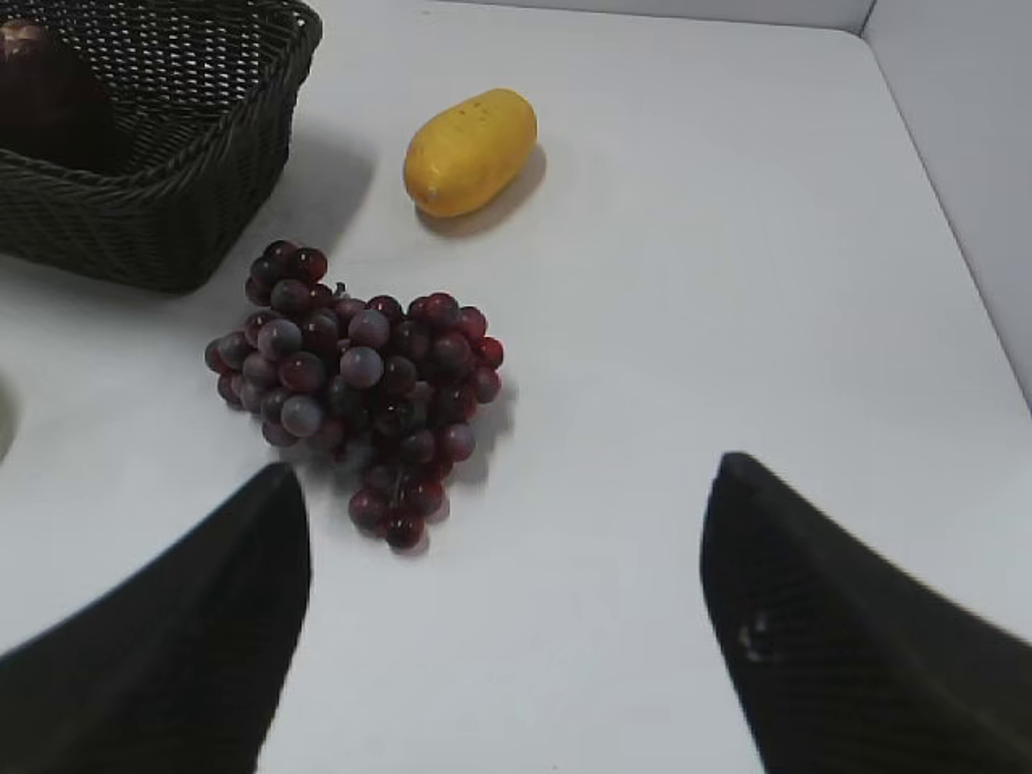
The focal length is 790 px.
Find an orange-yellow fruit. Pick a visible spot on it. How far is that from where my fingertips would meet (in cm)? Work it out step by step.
Where the fingertips would meet: at (512, 523), depth ≈ 12.1 cm
Orange-yellow fruit: at (468, 153), depth ≈ 48.2 cm
Forward = object depth − fingertip depth = 48.2 − 12.1 = 36.1 cm
Right of the fingertips ≈ -3.0 cm
Down from the fingertips ≈ -14.9 cm
Total distance = √(forward² + right² + down²) = √(36.1² + (-3.0)² + (-14.9)²) = 39.2 cm
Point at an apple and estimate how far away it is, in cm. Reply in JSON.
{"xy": [50, 99], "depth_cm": 44.0}
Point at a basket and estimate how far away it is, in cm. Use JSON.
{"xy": [178, 226], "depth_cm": 40.9}
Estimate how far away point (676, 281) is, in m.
0.48
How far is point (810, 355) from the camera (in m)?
0.44
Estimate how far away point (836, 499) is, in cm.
38.7
